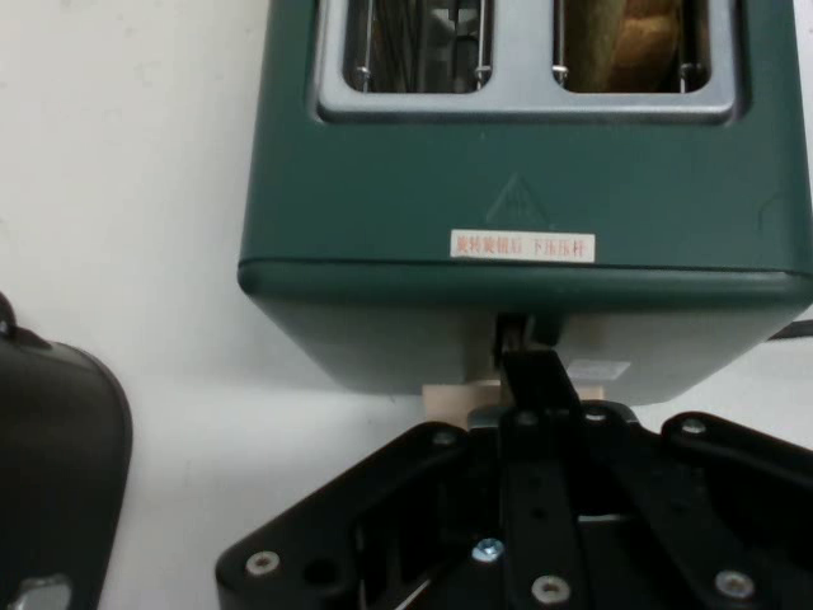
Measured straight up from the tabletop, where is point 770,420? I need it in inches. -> It's 0.0 in up.
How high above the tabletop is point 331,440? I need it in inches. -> It's 0.0 in up.
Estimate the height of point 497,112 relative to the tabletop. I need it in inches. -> Its height is 6.4 in.
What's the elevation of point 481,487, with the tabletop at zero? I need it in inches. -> Its height is 6.6 in.
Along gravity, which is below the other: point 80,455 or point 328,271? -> Point 80,455 is lower.
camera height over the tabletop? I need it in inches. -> It's 12.4 in up.
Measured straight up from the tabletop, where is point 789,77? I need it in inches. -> It's 6.2 in up.
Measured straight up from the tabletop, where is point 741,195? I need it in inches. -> Its height is 6.3 in.
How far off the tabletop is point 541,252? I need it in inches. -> It's 6.3 in up.
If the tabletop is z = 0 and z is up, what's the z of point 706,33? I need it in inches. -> It's 6.3 in up.
